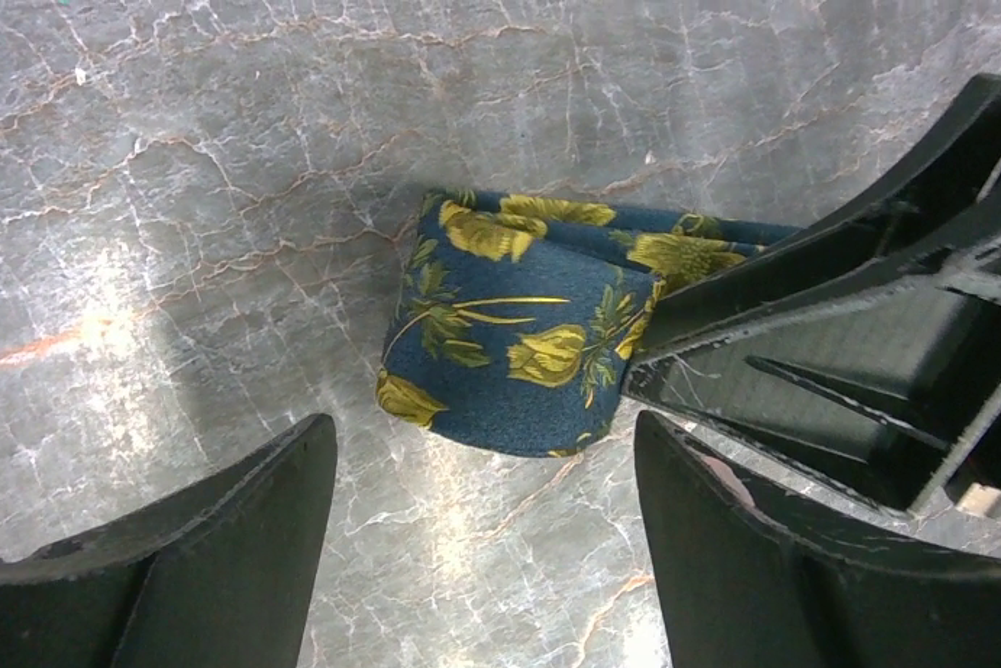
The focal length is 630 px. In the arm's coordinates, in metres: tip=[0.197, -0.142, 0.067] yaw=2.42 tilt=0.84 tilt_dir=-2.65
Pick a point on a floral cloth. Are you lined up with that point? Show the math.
Floral cloth: at (538, 274)
Spot straight below the gripper: (472, 421)
Error right in the picture ≈ 0.014 m
Error up in the picture ≈ 0.035 m
Picture right, in the arm's axes = (cos(yaw), sin(yaw)) = (cos(2.42), sin(2.42)) = (-0.751, 0.661)
Picture up, in the arm's axes = (-sin(yaw), cos(yaw)) = (-0.661, -0.751)
Move = error right * picture right + error up * picture up = 0.014 * (-0.751, 0.661) + 0.035 * (-0.661, -0.751) = (-0.034, -0.017) m
Goal = tip + move = (0.197, -0.142) + (-0.034, -0.017) = (0.163, -0.159) m
Length of the move = sqrt((-0.034)^2 + (-0.017)^2) = 0.038 m
Lined up (within 0.02 m)? 0.038 >= 0.02, so no
